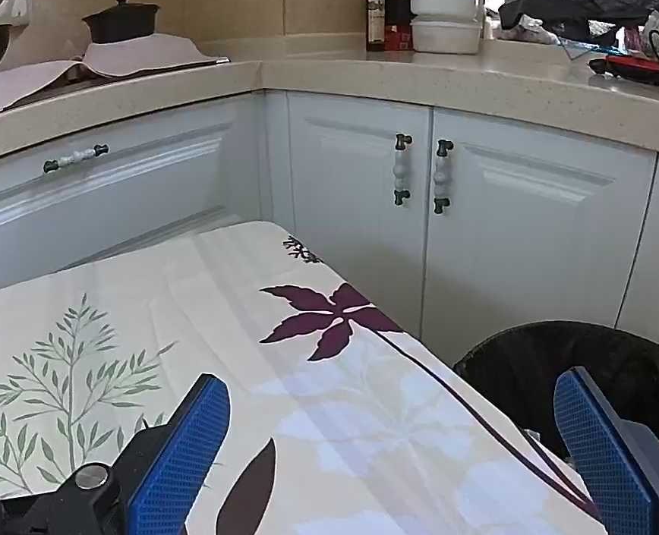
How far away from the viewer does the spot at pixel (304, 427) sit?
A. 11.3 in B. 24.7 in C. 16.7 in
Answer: A
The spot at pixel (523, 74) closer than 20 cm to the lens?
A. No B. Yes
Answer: A
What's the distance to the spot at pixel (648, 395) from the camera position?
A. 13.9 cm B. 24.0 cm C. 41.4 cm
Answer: C
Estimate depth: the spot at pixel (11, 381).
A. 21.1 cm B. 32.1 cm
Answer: B
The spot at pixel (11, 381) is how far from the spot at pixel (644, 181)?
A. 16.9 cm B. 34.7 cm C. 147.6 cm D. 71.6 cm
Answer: D
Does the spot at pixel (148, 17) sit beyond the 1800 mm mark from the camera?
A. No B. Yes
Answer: A
